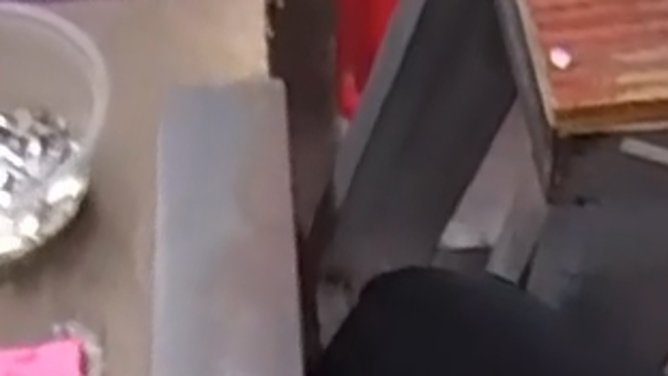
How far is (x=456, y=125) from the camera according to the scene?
100.5 centimetres

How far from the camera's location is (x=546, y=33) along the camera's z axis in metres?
0.57

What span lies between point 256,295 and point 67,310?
0.06 meters

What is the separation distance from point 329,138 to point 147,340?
972 mm

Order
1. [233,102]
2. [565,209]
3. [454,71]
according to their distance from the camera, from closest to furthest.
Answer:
[233,102] < [565,209] < [454,71]

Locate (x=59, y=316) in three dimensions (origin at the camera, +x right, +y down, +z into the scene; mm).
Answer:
(-93, 44, 443)

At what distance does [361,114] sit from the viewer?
3.195 ft

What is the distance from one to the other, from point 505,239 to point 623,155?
4.41 inches

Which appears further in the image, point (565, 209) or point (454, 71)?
point (454, 71)

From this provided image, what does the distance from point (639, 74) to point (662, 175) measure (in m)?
0.06

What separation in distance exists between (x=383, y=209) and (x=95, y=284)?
2.083 ft

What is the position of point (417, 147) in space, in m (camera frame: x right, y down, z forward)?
(0.066, -0.032, 1.019)

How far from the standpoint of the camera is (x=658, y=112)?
1.837 feet

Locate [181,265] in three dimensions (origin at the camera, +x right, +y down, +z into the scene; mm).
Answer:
(-52, 26, 446)

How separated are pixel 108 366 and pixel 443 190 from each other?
0.66 m

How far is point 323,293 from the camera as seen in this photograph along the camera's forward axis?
111.3 centimetres

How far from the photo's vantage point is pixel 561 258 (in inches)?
24.83

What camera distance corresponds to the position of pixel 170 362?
16.63 inches

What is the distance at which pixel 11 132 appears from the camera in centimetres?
48.3

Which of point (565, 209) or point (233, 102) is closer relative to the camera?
point (233, 102)

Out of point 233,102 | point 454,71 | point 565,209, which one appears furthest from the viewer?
point 454,71

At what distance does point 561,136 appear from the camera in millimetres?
565
